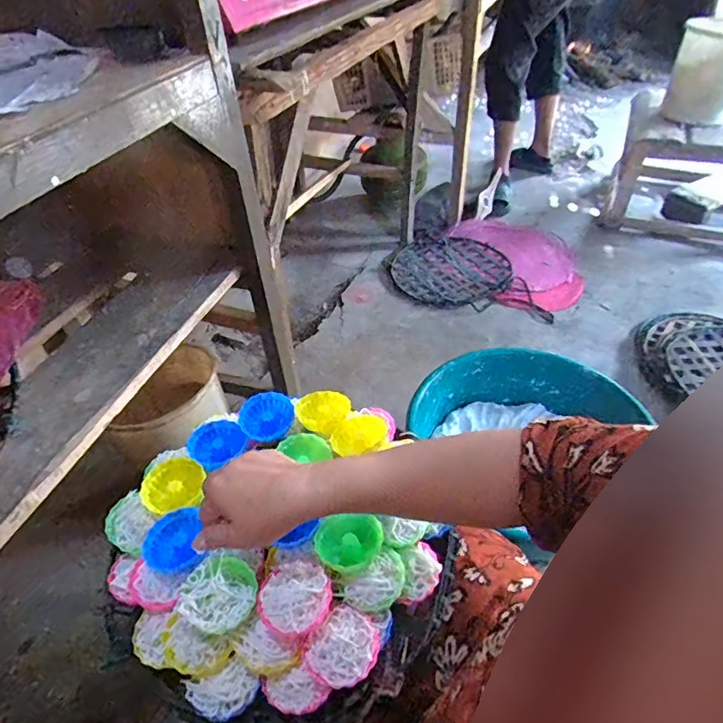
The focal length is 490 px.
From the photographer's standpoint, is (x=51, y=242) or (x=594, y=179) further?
(x=594, y=179)

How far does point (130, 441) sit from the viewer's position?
2.684 feet

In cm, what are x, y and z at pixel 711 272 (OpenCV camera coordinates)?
(100.6, -25.6, 141.8)

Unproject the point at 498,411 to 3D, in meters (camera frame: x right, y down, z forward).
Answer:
(0.289, 0.105, 1.045)

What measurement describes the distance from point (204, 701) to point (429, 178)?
5.485ft

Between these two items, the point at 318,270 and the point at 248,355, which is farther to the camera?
the point at 318,270

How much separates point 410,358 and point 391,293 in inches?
10.83

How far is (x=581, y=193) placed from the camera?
1848 millimetres

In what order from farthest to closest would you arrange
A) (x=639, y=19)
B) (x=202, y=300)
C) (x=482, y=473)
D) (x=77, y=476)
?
(x=639, y=19), (x=77, y=476), (x=202, y=300), (x=482, y=473)

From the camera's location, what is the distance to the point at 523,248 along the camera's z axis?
1.611 metres

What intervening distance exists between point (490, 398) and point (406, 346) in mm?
333

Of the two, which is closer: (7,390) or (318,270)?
(7,390)

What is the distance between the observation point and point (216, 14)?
0.566m

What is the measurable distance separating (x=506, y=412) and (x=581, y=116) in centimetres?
190.6

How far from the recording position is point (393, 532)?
462 mm

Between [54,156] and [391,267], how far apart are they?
1208 mm

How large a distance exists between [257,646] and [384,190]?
1.488 meters

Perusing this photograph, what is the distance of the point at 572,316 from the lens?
4.548ft

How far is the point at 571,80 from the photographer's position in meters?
2.288

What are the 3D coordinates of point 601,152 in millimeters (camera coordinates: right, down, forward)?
(976, -848, 2003)

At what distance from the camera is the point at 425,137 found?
154.2 cm

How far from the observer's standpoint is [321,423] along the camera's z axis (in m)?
0.549

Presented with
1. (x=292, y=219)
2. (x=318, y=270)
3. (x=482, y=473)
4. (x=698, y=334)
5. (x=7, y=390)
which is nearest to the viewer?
(x=482, y=473)
